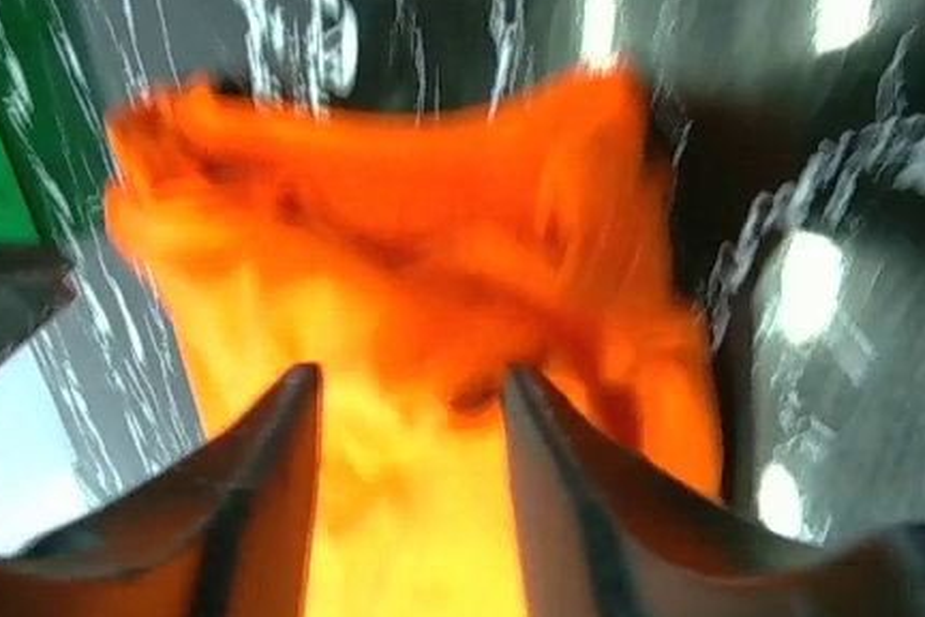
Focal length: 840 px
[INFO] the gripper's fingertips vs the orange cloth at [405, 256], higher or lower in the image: lower
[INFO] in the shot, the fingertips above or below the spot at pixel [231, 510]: above
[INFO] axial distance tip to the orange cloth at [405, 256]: 2 inches
